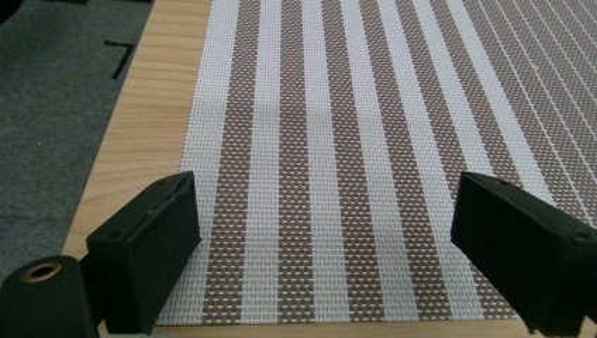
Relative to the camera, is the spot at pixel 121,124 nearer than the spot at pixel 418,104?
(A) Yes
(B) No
A
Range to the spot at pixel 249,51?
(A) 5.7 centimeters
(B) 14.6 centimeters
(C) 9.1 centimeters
B
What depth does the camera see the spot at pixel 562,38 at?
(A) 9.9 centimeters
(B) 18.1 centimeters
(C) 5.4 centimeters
B
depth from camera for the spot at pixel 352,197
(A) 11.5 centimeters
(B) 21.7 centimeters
A
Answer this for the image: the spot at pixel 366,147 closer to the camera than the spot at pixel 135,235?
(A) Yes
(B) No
B
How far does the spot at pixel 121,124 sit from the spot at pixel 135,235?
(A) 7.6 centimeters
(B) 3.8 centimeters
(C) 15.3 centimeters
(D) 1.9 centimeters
A
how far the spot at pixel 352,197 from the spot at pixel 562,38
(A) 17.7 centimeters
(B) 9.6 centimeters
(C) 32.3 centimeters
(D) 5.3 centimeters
A
